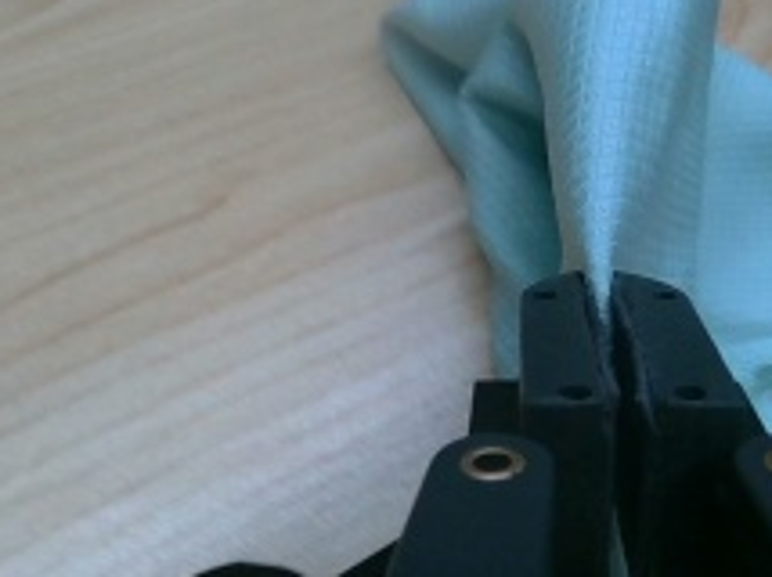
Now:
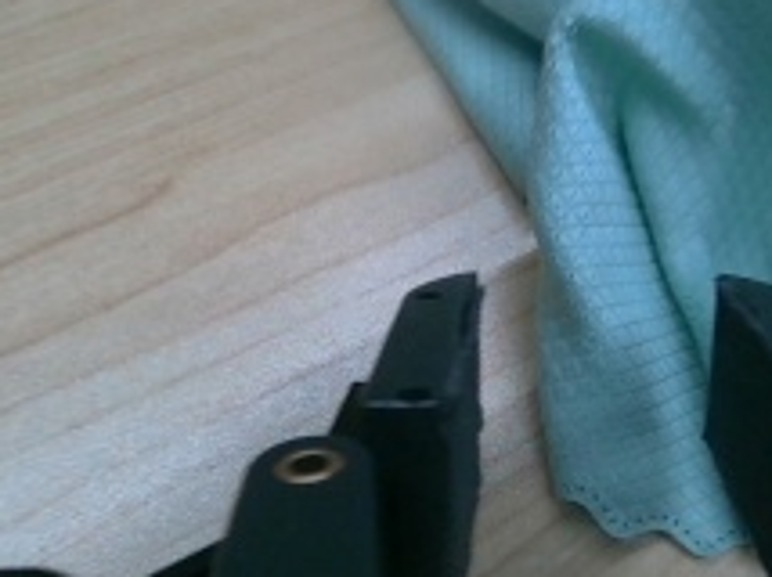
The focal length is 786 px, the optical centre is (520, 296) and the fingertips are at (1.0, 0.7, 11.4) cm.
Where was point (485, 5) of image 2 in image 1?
[457, 66]
